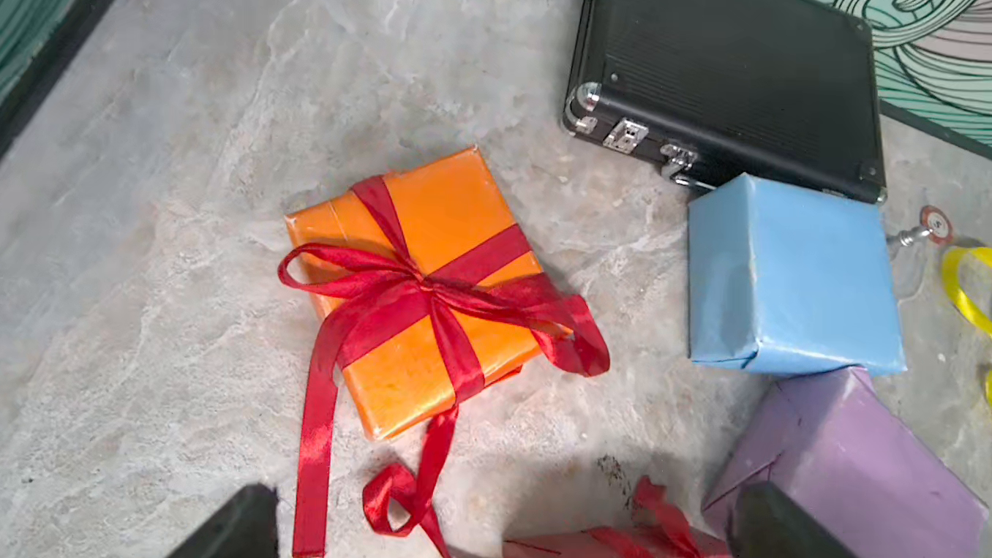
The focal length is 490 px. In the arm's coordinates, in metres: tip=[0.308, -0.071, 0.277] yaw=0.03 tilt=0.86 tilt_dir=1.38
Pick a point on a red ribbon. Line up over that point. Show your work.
Red ribbon: pixel (385, 292)
Where the gripper would land: (409, 443)
Gap right in the picture ≈ -0.025 m
Gap up in the picture ≈ 0.079 m
Picture right, in the arm's axes = (cos(yaw), sin(yaw)) = (cos(0.03), sin(0.03)) = (1.000, 0.030)
Picture up, in the arm's axes = (-sin(yaw), cos(yaw)) = (-0.030, 1.000)
Move = gap right × picture right + gap up × picture up = -0.025 × (1.000, 0.030) + 0.079 × (-0.030, 1.000) = (-0.027, 0.078) m
New position = tip + move = (0.308, -0.071) + (-0.027, 0.078) = (0.281, 0.007) m
Distance to move = √((-0.027)² + 0.078²) = 0.083 m
Lined up before the move (within 0.02 m)? 0.083 ≥ 0.02, so no
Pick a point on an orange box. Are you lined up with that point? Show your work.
Orange box: pixel (449, 200)
Where the gripper would land: (409, 443)
Gap right in the picture ≈ 0.011 m
Gap up in the picture ≈ 0.140 m
Picture right, in the arm's axes = (cos(yaw), sin(yaw)) = (cos(0.03), sin(0.03)) = (1.000, 0.030)
Picture up, in the arm's axes = (-sin(yaw), cos(yaw)) = (-0.030, 1.000)
Move = gap right × picture right + gap up × picture up = 0.011 × (1.000, 0.030) + 0.140 × (-0.030, 1.000) = (0.007, 0.140) m
New position = tip + move = (0.308, -0.071) + (0.007, 0.140) = (0.315, 0.069) m
Distance to move = √(0.007² + 0.140²) = 0.140 m
Lined up (within 0.02 m)? 0.140 ≥ 0.02, so no
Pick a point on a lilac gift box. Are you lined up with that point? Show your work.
Lilac gift box: pixel (824, 444)
Where the gripper would land: (409, 443)
Gap right in the picture ≈ 0.270 m
Gap up in the picture ≈ 0.000 m
Picture right, in the arm's axes = (cos(yaw), sin(yaw)) = (cos(0.03), sin(0.03)) = (1.000, 0.030)
Picture up, in the arm's axes = (-sin(yaw), cos(yaw)) = (-0.030, 1.000)
Move = gap right × picture right + gap up × picture up = 0.270 × (1.000, 0.030) + 0.000 × (-0.030, 1.000) = (0.270, 0.008) m
New position = tip + move = (0.308, -0.071) + (0.270, 0.008) = (0.578, -0.063) m
Distance to move = √(0.270² + 0.008²) = 0.270 m
Lined up (within 0.02 m)? 0.270 ≥ 0.02, so no
